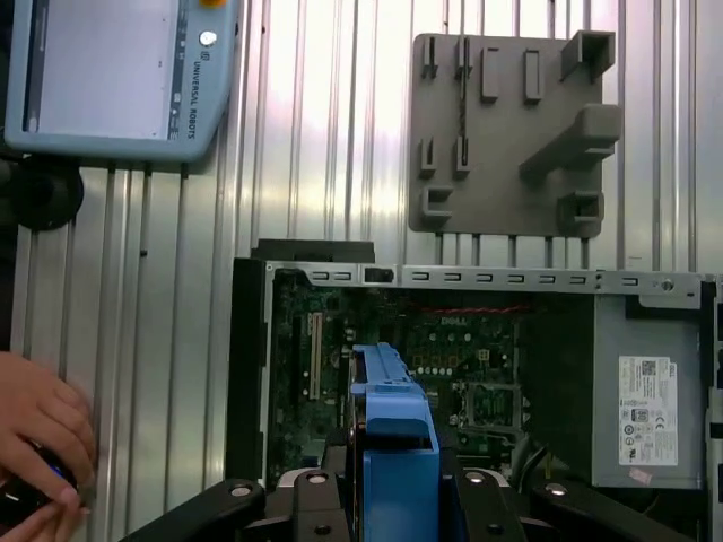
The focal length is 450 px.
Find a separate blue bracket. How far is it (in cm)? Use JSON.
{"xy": [402, 446], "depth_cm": 13.0}
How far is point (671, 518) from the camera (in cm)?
32.7
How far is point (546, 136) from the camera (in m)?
0.48
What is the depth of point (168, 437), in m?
0.48
